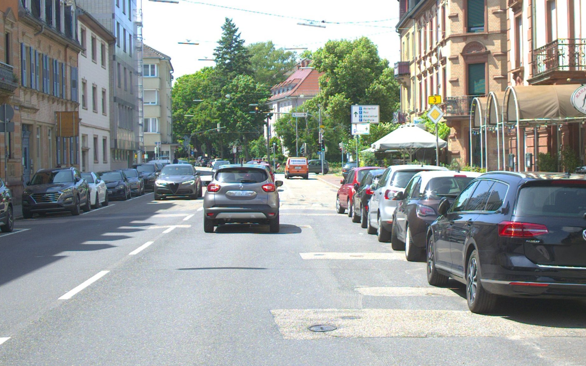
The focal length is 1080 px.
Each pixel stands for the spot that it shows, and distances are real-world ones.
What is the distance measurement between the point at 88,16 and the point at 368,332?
52.1 m

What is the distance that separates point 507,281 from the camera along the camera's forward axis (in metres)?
10.2

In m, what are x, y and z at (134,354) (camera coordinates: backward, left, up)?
(-8.75, 1.28, -1.38)

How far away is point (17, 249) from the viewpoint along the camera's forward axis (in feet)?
69.1

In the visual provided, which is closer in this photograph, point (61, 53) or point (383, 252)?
point (383, 252)

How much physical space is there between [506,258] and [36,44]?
1560 inches

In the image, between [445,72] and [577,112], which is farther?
[445,72]

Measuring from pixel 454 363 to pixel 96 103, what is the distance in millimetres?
55843

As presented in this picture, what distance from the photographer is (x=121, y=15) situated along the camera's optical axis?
2835 inches

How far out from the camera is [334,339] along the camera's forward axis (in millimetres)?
9632

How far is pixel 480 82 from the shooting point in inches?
2185

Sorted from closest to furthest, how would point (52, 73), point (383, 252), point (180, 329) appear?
point (180, 329), point (383, 252), point (52, 73)

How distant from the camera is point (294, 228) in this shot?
87.0 feet

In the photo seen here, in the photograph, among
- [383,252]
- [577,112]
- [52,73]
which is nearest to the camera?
[383,252]

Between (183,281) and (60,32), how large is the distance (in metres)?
39.2

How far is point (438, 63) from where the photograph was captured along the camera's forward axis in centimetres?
6577

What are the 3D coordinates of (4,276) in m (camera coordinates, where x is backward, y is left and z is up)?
(-15.23, 4.07, -1.31)

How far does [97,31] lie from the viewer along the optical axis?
207 feet

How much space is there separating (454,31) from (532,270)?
4970cm

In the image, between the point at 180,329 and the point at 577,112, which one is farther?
the point at 577,112

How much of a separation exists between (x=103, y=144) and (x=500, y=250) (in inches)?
2191

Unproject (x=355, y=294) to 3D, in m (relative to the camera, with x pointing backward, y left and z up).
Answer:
(-13.01, -0.76, -1.34)

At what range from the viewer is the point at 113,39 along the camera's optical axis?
69.3m
